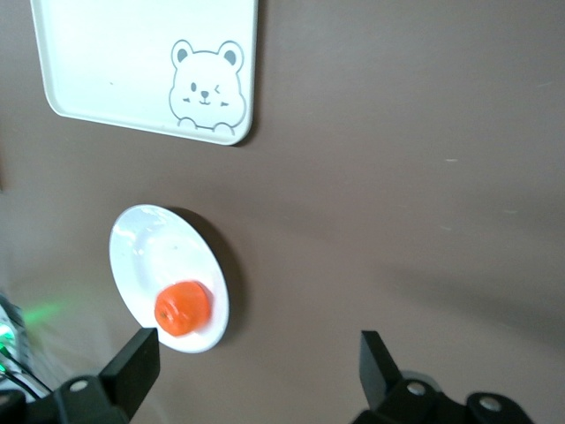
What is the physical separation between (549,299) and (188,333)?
40.2 centimetres

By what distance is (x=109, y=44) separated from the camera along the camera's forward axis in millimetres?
443

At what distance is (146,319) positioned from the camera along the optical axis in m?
0.529

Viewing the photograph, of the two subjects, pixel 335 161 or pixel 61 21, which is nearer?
pixel 335 161

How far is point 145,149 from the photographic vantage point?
46.8 centimetres

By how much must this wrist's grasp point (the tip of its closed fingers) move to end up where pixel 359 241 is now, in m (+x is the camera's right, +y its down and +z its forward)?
(0.089, -0.030, 0.192)

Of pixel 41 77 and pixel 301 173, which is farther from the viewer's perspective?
pixel 41 77

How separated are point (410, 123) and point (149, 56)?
321 millimetres

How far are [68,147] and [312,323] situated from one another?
18.68 inches

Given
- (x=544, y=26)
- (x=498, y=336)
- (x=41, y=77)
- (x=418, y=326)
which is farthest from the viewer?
(x=41, y=77)

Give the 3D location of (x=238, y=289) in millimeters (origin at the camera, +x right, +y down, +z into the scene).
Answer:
(-61, 101, 457)

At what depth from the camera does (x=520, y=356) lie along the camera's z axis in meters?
0.312

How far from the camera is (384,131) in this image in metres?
0.314

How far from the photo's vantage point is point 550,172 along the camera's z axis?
264 mm

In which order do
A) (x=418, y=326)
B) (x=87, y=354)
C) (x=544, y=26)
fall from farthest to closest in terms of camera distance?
1. (x=87, y=354)
2. (x=418, y=326)
3. (x=544, y=26)

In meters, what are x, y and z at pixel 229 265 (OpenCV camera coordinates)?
(-0.074, 0.069, 0.454)

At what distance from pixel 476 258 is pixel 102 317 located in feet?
2.099

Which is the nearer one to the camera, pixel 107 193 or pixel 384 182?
pixel 384 182

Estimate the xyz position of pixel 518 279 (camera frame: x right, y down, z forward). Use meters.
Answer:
(0.204, 0.058, 0.295)

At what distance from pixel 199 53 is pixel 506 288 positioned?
1.287 ft

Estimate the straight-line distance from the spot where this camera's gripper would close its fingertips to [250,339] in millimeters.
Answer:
333

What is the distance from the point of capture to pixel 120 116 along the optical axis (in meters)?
0.469

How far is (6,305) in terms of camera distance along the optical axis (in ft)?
2.787

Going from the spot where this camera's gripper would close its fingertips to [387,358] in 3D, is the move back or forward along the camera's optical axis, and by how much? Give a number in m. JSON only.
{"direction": "back", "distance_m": 0.040}

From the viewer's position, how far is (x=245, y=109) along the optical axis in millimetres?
373

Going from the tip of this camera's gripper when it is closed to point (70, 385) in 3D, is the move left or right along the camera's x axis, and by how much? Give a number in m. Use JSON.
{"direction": "left", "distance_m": 0.055}

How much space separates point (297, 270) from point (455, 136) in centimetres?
21.8
